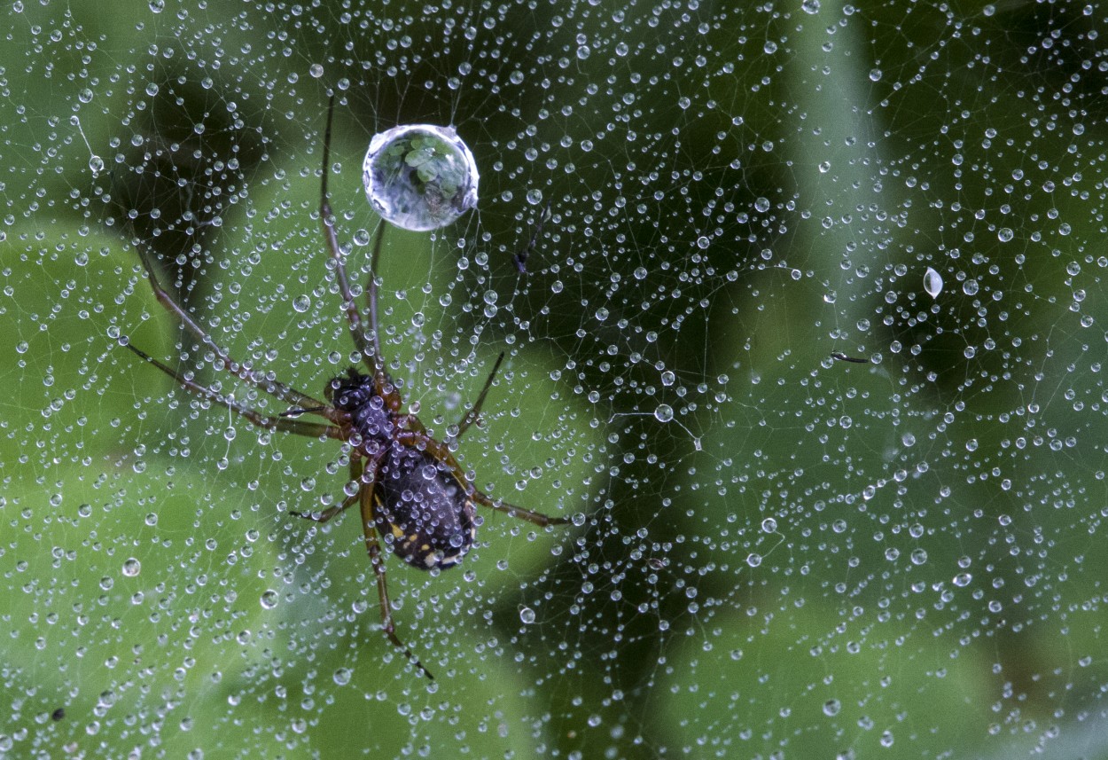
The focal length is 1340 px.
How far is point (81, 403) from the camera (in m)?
0.037
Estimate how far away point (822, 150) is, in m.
0.038
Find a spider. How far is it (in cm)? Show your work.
Position in the image: (372, 434)
Edge pixels: (137, 239), (456, 563)
Apparent span = √((456 − 137)² + (563 − 239)²) = 455 px
Physical span ≈ 1.3 cm
Depth = focal length × physical span ÷ apparent span = 1340 × 1.3 ÷ 455 = 3.8 cm
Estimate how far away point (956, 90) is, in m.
0.038
